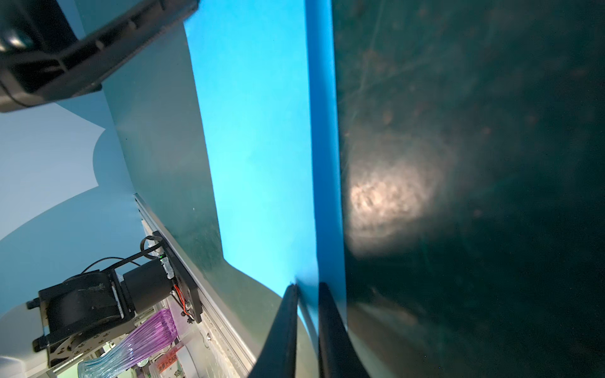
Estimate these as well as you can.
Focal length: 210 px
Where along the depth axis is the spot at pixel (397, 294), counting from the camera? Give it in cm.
6.8 centimeters

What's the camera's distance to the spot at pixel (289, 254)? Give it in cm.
10.0 centimeters

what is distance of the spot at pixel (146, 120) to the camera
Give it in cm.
24.9 centimeters

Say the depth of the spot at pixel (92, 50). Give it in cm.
9.4 centimeters

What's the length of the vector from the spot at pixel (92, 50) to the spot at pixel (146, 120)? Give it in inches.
7.1 inches

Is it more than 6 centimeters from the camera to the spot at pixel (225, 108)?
yes

